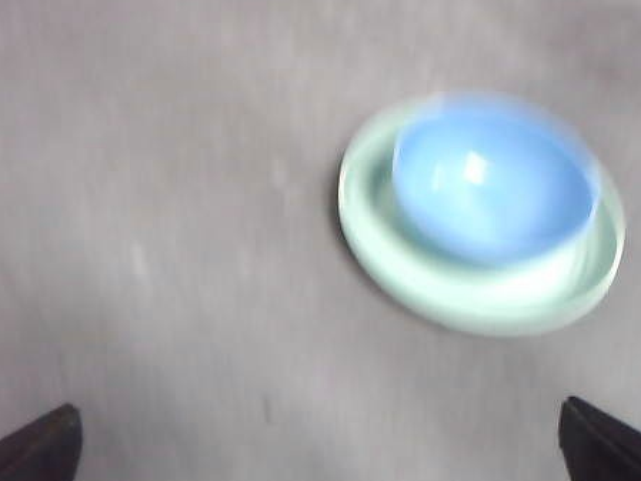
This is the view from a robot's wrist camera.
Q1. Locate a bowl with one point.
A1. column 494, row 183

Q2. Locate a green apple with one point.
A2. not in this picture

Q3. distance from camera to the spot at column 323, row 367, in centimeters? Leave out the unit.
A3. 39.4

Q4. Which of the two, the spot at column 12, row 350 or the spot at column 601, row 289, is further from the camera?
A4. spot at column 601, row 289

